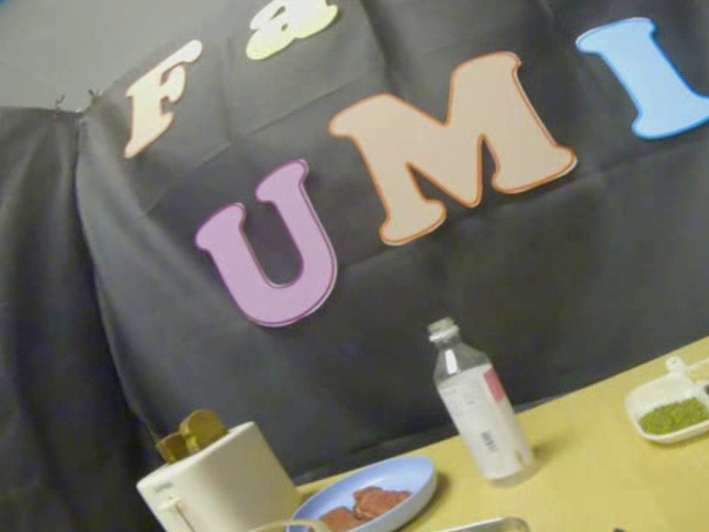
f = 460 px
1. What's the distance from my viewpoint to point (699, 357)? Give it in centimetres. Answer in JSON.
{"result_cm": 46.0}
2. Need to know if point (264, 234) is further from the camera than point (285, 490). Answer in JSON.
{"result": true}
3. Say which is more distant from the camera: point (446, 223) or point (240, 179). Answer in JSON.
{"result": "point (240, 179)"}
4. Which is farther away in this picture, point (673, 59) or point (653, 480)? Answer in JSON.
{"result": "point (673, 59)"}
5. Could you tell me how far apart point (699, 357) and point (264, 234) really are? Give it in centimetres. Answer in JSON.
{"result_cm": 81.8}
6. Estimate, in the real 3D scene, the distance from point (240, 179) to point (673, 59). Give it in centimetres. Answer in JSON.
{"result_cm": 88.4}
